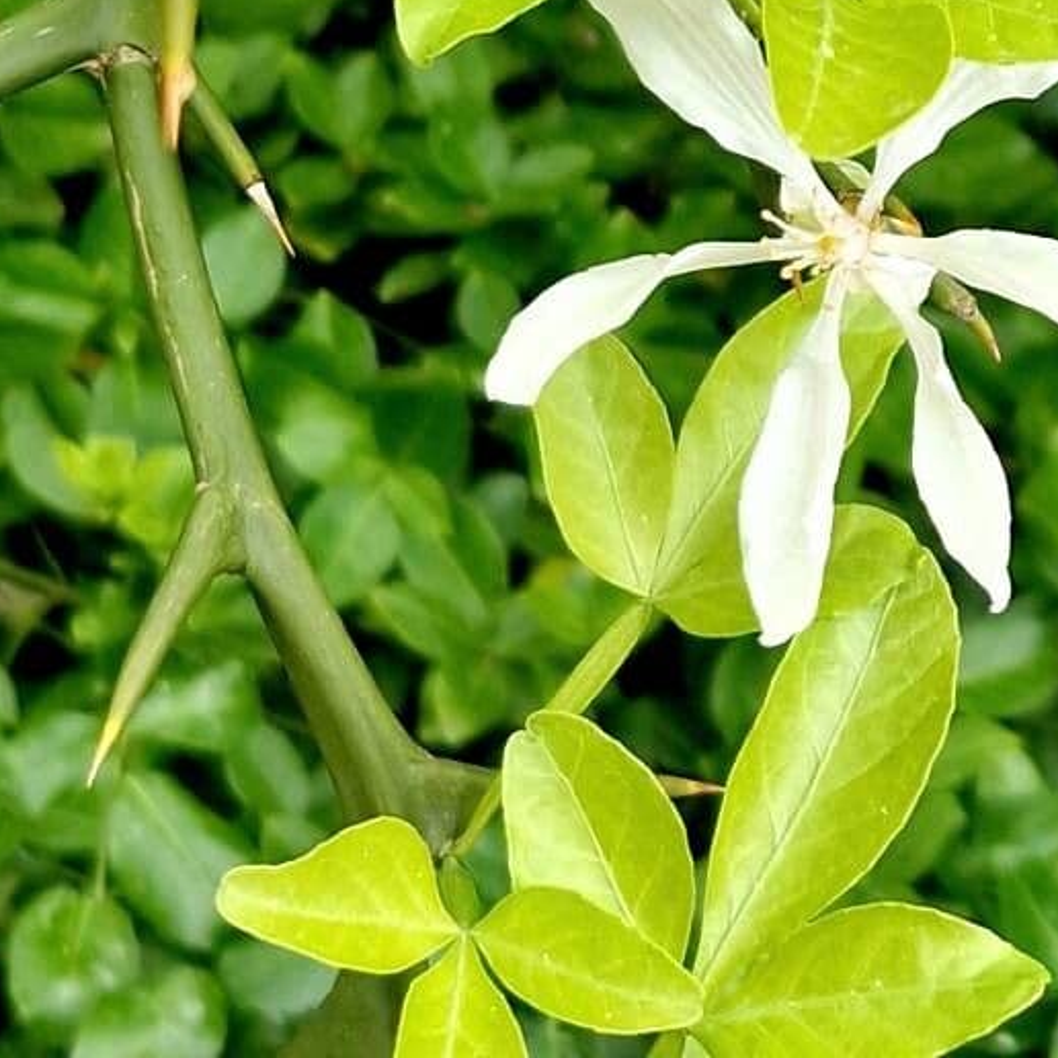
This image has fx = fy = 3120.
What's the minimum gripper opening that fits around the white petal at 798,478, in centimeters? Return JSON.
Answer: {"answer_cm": 0.6}
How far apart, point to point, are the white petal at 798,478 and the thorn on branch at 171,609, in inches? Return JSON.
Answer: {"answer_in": 1.6}
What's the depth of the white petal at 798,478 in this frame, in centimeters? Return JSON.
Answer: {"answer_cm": 20.7}
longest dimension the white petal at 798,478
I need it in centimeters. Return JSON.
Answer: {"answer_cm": 2.5}
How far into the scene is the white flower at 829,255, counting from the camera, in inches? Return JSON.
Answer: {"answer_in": 8.5}
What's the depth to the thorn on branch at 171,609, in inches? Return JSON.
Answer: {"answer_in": 7.9}
